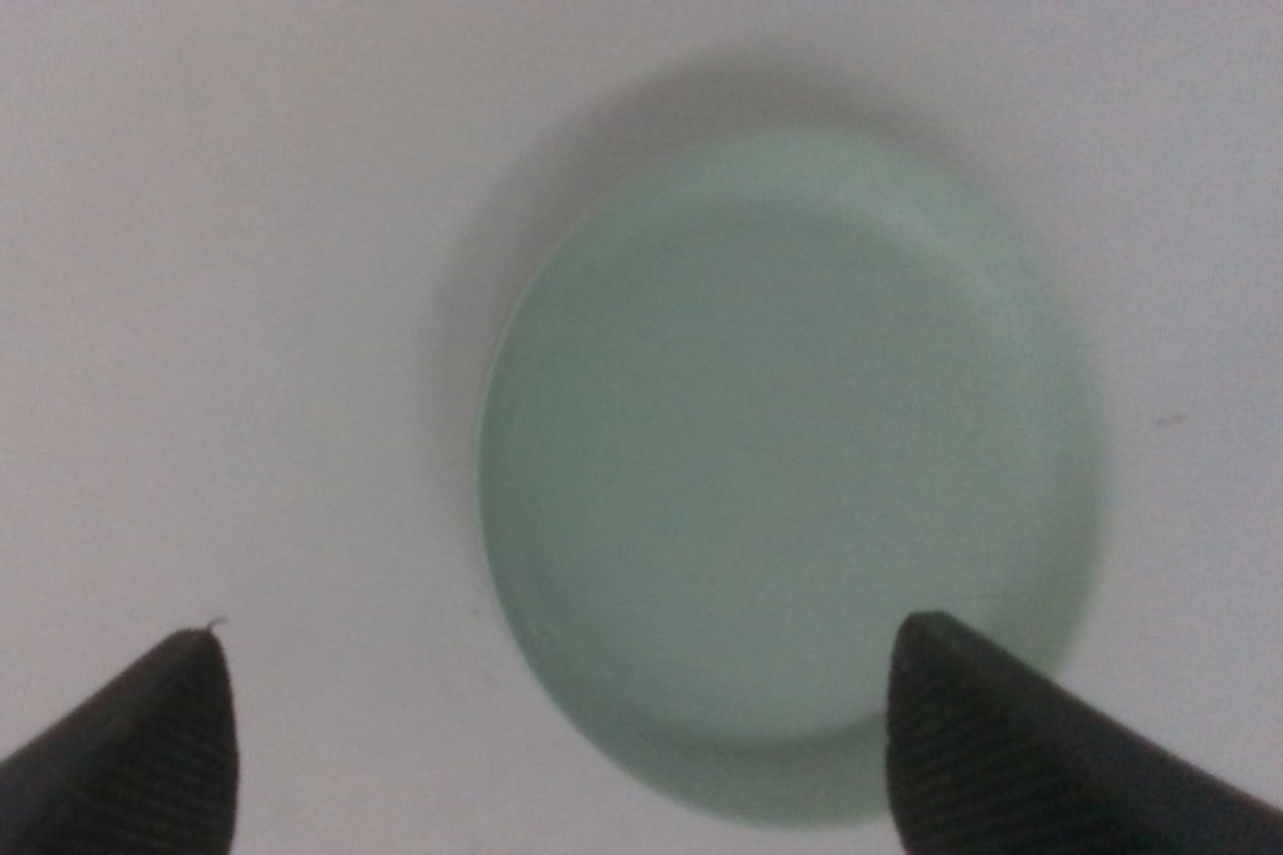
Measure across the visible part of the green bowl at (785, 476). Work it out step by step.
True span ≈ 19.5 cm
Edge pixels: (535, 672), (1035, 267)
Span in the image = √((1035 - 535)² + (672 - 267)²) = 643 px
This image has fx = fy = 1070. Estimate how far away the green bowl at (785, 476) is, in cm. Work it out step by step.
Depth = focal length × true span / span in the image = 1070 × 19.5 / 643 = 32.4 cm
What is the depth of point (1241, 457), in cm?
35.2
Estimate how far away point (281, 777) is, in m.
0.282
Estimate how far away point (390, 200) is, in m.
0.295
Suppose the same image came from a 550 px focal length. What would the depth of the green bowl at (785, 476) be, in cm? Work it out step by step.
Depth = focal length × true span / span in the image = 550 × 19.5 / 643 = 16.7 cm
